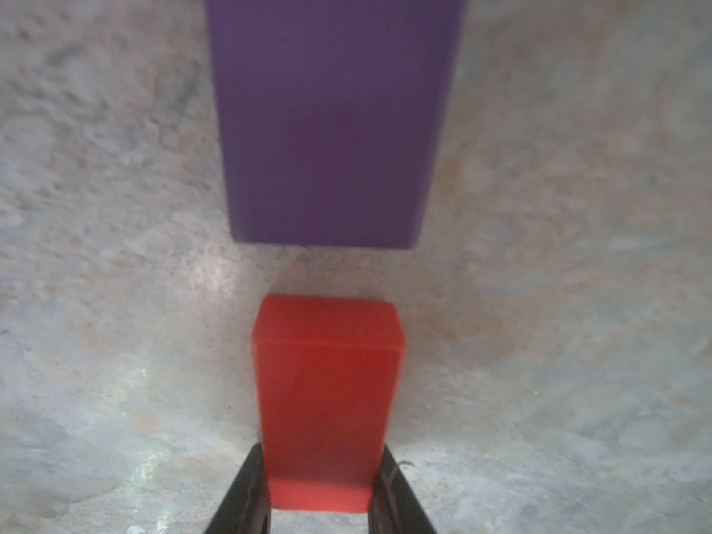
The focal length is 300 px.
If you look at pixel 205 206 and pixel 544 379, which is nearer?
pixel 205 206

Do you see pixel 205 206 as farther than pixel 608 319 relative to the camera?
No

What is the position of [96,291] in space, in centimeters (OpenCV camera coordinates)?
(-6.3, 0.5, 6.5)

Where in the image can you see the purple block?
(333, 125)

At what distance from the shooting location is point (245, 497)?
6.5 centimetres

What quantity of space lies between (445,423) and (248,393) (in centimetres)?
6.0

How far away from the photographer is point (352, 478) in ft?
0.254

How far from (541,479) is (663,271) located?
7.5cm

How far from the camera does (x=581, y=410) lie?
94 mm

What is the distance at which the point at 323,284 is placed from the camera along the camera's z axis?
0.226 ft

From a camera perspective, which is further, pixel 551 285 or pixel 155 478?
pixel 155 478

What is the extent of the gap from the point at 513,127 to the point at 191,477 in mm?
135

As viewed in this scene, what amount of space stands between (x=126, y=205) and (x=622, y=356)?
0.123 m

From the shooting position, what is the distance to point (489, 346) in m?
0.081

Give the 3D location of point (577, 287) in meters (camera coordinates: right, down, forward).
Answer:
(0.049, 0.005, 0.075)

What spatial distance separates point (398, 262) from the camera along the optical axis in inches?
2.69

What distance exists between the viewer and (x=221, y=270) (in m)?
0.065

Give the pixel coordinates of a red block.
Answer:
(325, 383)

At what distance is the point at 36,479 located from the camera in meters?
0.096
